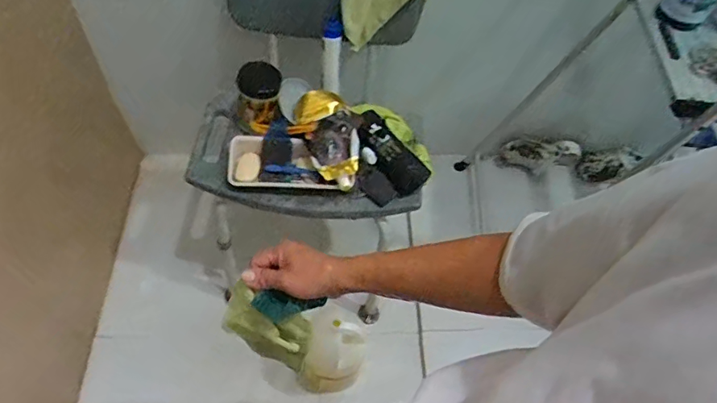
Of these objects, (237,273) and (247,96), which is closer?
(247,96)

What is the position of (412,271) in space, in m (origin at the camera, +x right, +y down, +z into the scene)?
(0.052, 0.067, 0.486)

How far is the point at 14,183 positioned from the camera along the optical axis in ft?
4.081

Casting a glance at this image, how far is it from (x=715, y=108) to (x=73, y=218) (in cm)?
147.4

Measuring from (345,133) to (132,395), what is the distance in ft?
2.690

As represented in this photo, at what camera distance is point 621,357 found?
236 mm

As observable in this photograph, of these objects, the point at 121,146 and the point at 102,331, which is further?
the point at 121,146

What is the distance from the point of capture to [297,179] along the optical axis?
1077 millimetres

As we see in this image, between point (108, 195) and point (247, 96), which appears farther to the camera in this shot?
point (108, 195)

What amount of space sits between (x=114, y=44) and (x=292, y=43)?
20.03 inches

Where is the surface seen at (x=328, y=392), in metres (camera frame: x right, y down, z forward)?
(-0.074, 0.472, 1.235)

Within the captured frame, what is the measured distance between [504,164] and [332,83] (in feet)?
2.195

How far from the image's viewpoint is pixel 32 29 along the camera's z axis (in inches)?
47.36

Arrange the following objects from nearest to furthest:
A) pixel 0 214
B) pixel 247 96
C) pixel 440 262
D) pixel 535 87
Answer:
pixel 440 262, pixel 247 96, pixel 0 214, pixel 535 87

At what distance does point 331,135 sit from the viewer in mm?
1078

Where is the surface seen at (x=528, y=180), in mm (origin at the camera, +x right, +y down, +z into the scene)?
(538, -65, 1590)

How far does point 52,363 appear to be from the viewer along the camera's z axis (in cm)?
125.1

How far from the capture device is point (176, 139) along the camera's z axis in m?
1.534

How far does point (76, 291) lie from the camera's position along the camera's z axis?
1.354 m

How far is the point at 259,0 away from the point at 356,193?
48.6 cm

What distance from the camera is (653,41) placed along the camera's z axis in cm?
125.1

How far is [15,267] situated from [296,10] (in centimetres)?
92.3

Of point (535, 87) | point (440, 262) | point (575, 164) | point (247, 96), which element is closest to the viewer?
point (440, 262)
